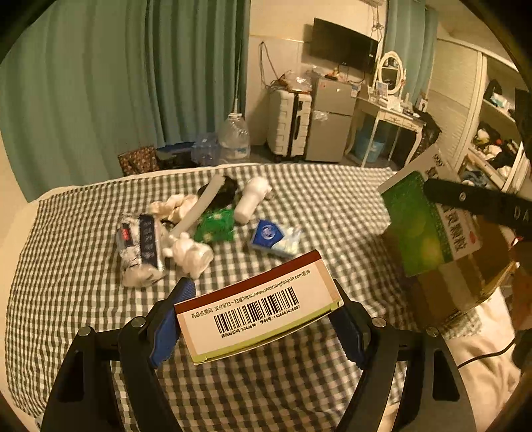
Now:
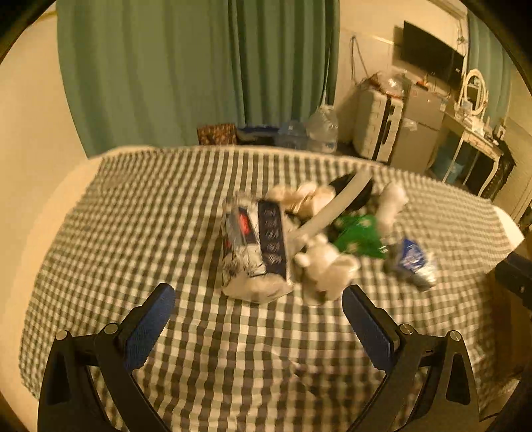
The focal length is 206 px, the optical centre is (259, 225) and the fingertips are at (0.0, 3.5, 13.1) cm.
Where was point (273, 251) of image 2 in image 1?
[149, 249]
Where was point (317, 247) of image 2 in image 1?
[177, 241]
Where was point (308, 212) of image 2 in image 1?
[177, 218]
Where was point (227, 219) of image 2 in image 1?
[117, 234]
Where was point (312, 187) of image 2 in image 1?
[179, 198]
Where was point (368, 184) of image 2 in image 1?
[225, 186]
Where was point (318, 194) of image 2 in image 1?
[184, 202]
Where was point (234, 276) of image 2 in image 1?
[125, 271]
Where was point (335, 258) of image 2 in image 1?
[189, 247]
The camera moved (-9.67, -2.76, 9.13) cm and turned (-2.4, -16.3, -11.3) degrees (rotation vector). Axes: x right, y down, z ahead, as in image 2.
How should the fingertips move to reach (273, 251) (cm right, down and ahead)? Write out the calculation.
Same point in image 1: (149, 249)
Lens distortion: too large to triangulate
Depth ~ 19.8 cm
Right of the camera = (x - centre x) * depth / focal length = (273 - 259) * 19.8 / 206 = 1.3 cm
Down from the camera = (y - centre y) * depth / focal length = (251 - 225) * 19.8 / 206 = 2.5 cm
Offset = (right, down, depth) - fingertips = (1.3, 2.5, 19.8) - (0.0, 3.5, 13.1) = (1.3, -1.0, 6.7) cm
Between the fingers? no
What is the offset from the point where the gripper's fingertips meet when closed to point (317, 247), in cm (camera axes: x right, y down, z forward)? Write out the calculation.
Same point in image 1: (177, 241)
Lens distortion: too large to triangulate
Depth ~ 22.6 cm
Right of the camera ~ 6.6 cm
Down from the camera ~ 2.4 cm
Offset = (right, down, depth) - fingertips = (6.6, 2.4, 22.6) - (0.0, 3.5, 13.1) = (6.6, -1.1, 9.5) cm
Between the fingers? no
